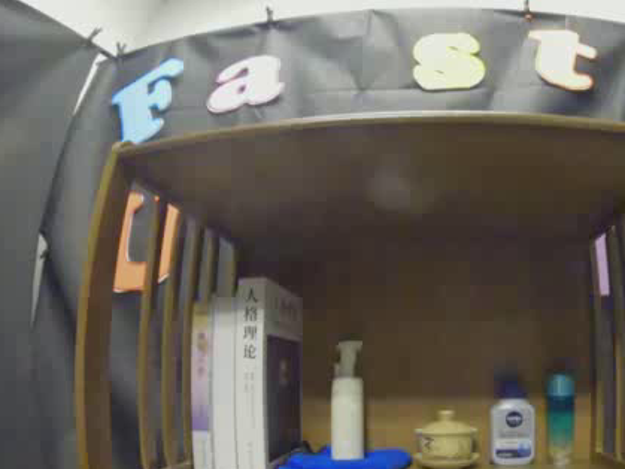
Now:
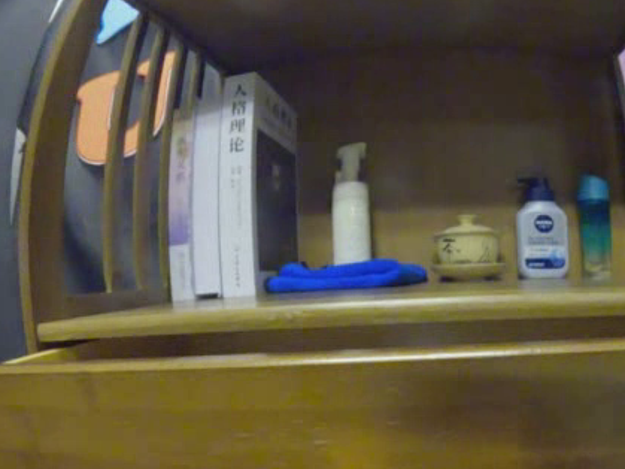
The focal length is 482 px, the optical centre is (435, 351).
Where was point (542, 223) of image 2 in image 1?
[512, 419]
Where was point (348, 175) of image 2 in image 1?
[345, 369]
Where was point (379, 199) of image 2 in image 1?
[372, 388]
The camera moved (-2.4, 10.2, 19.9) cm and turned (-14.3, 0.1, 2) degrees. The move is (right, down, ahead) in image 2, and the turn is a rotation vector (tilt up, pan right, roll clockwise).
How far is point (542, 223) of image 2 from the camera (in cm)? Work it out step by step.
In image 1: (512, 419)
Lens distortion: too large to triangulate
Depth by eye ≈ 57.6 cm
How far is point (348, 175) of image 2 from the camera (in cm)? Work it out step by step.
In image 1: (345, 369)
Lens distortion: too large to triangulate
Depth by eye ≈ 54.2 cm
